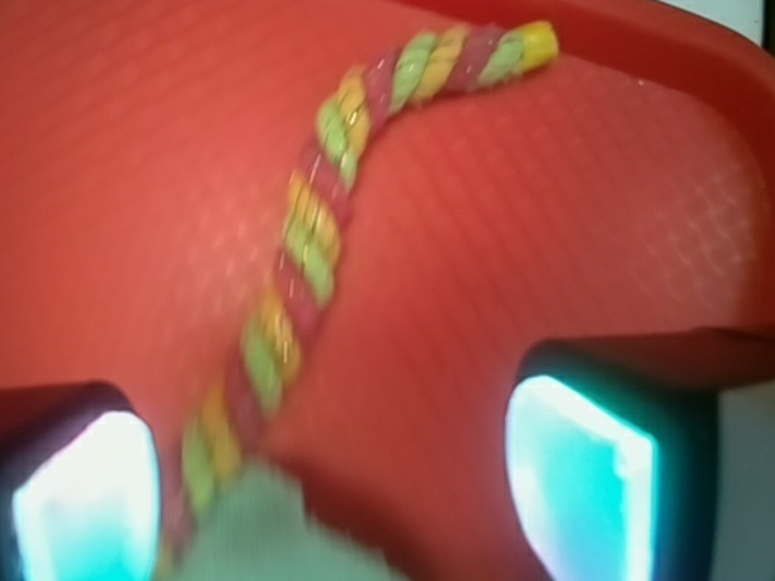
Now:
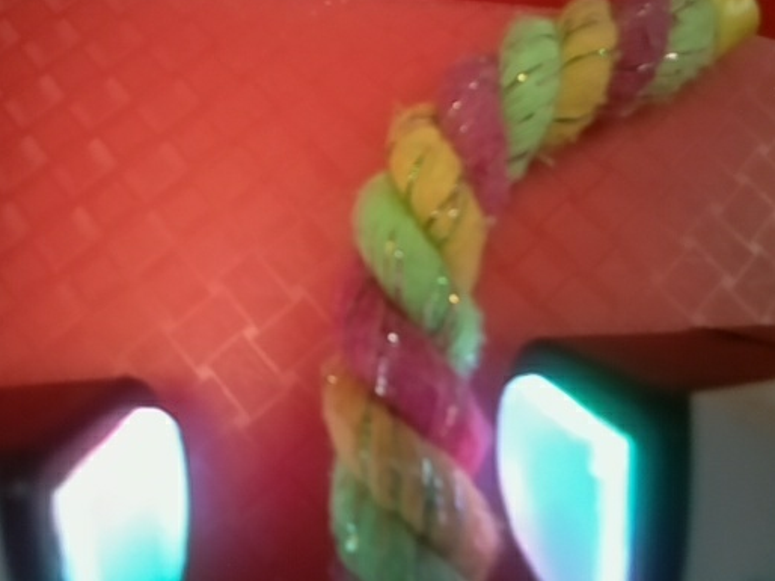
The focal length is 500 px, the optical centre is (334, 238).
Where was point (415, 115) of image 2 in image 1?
[354, 73]
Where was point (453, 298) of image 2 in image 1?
[346, 156]
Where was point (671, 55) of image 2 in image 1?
[489, 66]
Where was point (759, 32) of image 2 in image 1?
[581, 59]
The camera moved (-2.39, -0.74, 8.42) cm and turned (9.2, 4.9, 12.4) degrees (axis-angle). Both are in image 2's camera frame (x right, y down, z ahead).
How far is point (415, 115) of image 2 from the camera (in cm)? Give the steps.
In image 1: (354, 73)
Lens distortion: small
Corrected for the turn = (354, 73) rotated by (-9.2, -4.9, -12.4) degrees = (285, 161)
Parallax in x = 285 - 415 = -130 px
Pixels from centre = 285 - 334 = -49 px
Depth = (focal length * move right - pixels from centre * move ahead) / parallax = (500 * (-2.39) - (-49) * 8.42) / (-130) = (-1195 - (-412.58)) / (-130) = -782.42 / (-130) = 6.0 cm
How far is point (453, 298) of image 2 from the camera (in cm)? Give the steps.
In image 1: (346, 156)
Lens distortion: small
Corrected for the turn = (346, 156) rotated by (-9.2, -4.9, -12.4) degrees = (294, 240)
Parallax in x = 294 - 453 = -159 px
Pixels from centre = 294 - 334 = -40 px
Depth = (focal length * move right - pixels from centre * move ahead) / parallax = (500 * (-2.39) - (-40) * 8.42) / (-159) = (-1195 - (-336.8)) / (-159) = -858.2 / (-159) = 5.4 cm
